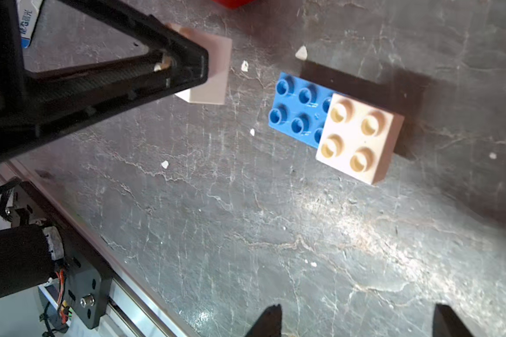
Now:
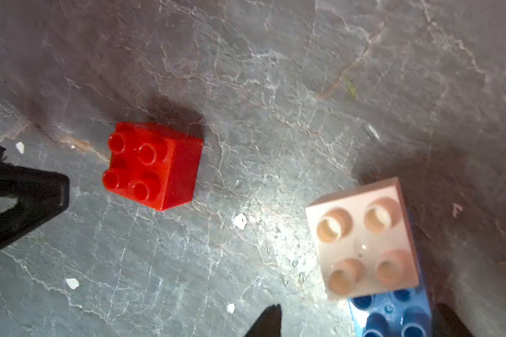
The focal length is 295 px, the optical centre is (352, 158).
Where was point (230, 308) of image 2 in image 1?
[252, 132]
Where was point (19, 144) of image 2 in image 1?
hidden
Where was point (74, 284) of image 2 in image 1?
[166, 165]
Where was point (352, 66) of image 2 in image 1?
out of view
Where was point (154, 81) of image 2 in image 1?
[182, 4]
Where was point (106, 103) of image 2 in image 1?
hidden
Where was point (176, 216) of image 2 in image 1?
[209, 85]
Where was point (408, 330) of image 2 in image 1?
moved
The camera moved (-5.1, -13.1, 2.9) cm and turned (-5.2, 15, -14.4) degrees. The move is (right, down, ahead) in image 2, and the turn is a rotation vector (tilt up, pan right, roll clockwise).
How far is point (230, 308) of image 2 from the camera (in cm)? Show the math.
Match in image 1: (252, 132)
Lens distortion: small, but non-square pixels can throw off triangulation
Depth ≈ 15.3 cm
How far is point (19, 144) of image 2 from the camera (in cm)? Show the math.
Match in image 1: hidden, so can't triangulate
Depth ≈ 17.0 cm
